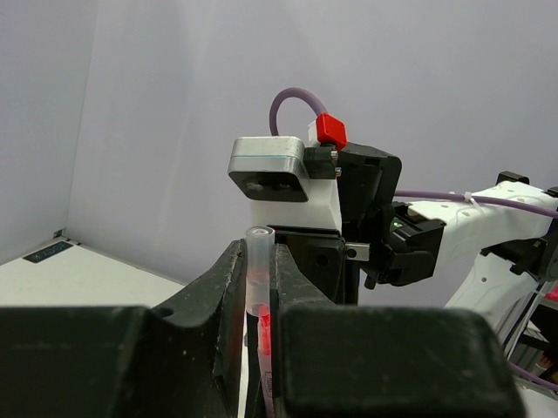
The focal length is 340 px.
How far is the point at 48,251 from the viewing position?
0.73 meters

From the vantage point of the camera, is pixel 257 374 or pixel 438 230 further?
pixel 438 230

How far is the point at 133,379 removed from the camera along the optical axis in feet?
0.12

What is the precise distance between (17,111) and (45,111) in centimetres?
6.5

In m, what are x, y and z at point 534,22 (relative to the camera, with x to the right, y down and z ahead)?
(0.449, -0.326, 0.581)

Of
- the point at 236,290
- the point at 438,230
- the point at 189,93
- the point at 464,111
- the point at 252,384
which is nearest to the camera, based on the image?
the point at 236,290

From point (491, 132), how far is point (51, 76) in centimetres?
85.4

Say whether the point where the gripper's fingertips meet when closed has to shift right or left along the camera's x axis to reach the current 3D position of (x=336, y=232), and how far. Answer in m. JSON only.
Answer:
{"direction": "right", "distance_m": 0.044}

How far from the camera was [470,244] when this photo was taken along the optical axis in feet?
1.18

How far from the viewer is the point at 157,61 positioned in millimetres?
719

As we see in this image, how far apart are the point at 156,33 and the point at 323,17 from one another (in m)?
0.34

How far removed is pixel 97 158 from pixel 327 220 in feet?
2.46

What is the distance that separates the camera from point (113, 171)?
79.8cm

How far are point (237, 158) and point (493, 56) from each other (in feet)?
2.09

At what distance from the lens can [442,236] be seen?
1.048 ft

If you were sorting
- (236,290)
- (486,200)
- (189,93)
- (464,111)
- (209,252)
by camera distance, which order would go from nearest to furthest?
(236,290) < (486,200) < (464,111) < (189,93) < (209,252)

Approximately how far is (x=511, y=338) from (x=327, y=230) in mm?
693

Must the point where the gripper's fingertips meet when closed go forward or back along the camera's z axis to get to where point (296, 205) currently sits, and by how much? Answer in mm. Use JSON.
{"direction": "forward", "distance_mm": 61}

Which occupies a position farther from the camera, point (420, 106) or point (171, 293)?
point (171, 293)

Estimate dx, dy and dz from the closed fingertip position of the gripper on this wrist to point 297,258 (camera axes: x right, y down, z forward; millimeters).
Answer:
(20, 10, 54)

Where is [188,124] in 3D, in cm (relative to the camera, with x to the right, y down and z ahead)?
(-18.1, -19.0, 74.1)

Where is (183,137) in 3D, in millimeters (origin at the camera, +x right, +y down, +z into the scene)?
(-195, -165, 750)

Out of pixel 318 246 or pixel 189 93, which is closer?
pixel 318 246

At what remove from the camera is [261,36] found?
2.195 feet

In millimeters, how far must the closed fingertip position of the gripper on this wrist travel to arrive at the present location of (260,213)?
75

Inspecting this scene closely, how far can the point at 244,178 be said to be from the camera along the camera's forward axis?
0.19 m

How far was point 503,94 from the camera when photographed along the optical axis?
2.029 feet
